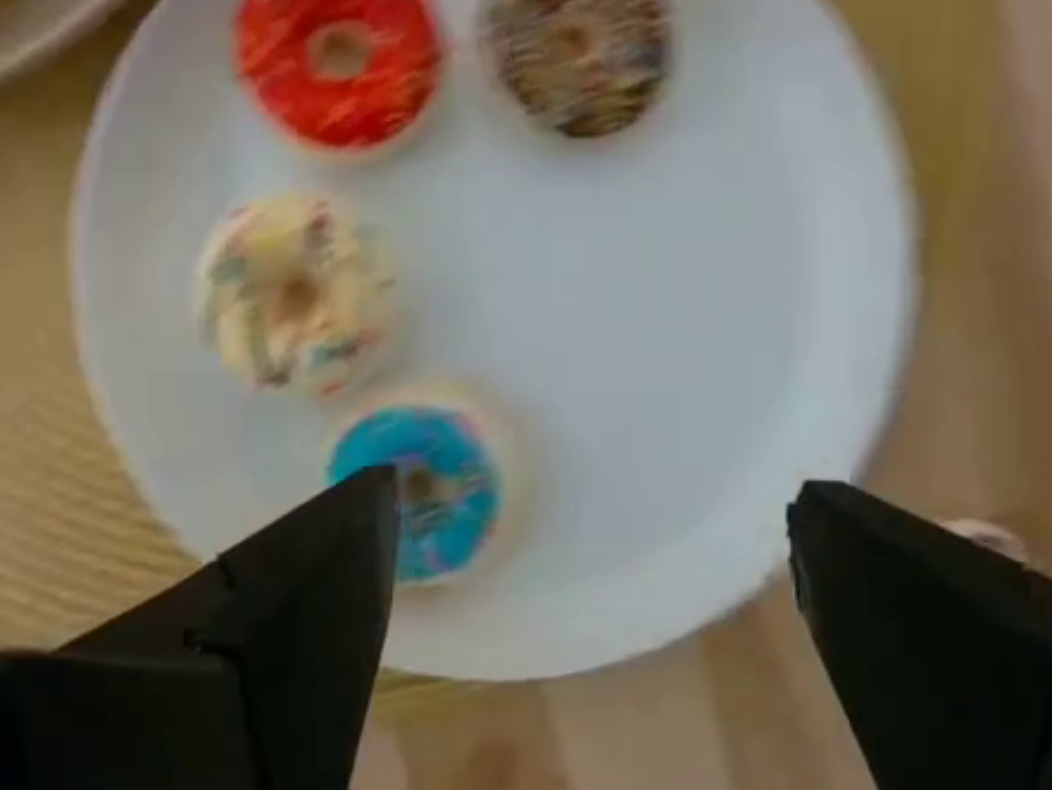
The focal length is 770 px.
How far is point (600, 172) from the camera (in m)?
0.19
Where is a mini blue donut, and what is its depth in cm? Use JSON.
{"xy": [420, 481], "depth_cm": 18.1}
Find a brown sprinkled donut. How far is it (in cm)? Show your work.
Location: (577, 34)
Opposite edges: (494, 65), (666, 8)
Apparent size = sqrt((666 - 494)^2 + (65 - 8)^2) = 181 px
Actual size: about 4.3 cm
Depth = focal length * actual size / apparent size = 770 * 4.3 / 181 = 18.3 cm
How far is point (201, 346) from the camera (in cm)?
17.6
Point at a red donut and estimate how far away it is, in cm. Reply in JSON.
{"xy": [336, 41], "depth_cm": 17.2}
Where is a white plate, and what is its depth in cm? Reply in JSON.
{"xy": [810, 217], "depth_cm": 18.5}
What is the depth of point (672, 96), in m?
0.19
